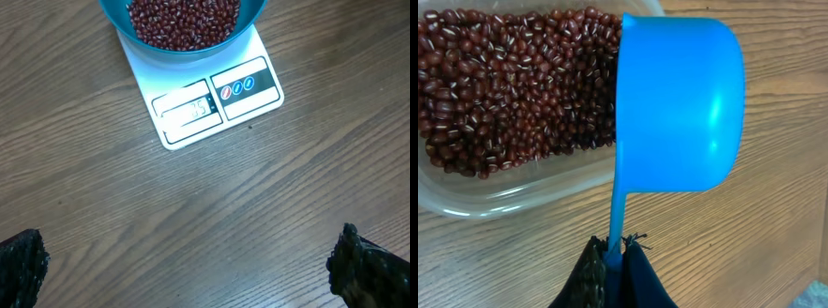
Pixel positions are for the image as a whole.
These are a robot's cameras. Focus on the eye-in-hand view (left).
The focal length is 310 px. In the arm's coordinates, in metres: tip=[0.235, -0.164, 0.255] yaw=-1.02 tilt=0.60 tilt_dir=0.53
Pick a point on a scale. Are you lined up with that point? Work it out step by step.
Scale: at (217, 97)
Where the gripper would land if lowered vertically: (190, 201)
Offset right in the picture ≈ 0.029 m
Offset up in the picture ≈ 0.120 m
Picture right, in the arm's axes = (cos(yaw), sin(yaw)) = (cos(-1.02), sin(-1.02)) = (0.523, -0.852)
Picture up, in the arm's axes = (-sin(yaw), cos(yaw)) = (0.852, 0.523)
Move = offset right × picture right + offset up × picture up = 0.029 × (0.523, -0.852) + 0.120 × (0.852, 0.523) = (0.117, 0.038) m
Goal = tip + move = (0.235, -0.164) + (0.117, 0.038) = (0.352, -0.126) m
Distance to move = √(0.117² + 0.038²) = 0.123 m
Lined up (within 0.02 m)? 0.123 ≥ 0.02, so no
